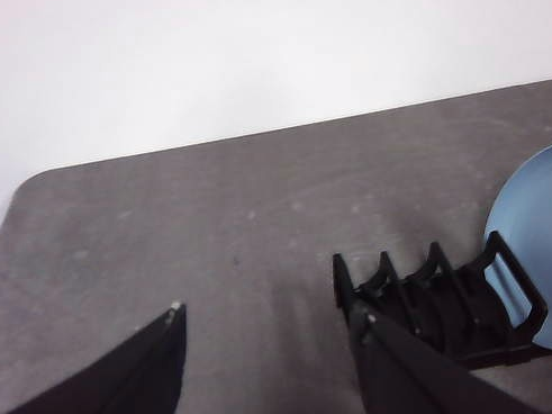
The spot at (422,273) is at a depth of 57.2 cm.
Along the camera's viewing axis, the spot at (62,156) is 85.5 cm out.
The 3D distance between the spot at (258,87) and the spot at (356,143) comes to 18.4 cm.
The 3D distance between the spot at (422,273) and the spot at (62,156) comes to 61.4 cm.
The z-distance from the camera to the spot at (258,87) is 82.9 cm.
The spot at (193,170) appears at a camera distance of 81.8 cm.
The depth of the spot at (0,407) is 53.8 cm.
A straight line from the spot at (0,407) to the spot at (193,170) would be 42.2 cm long.
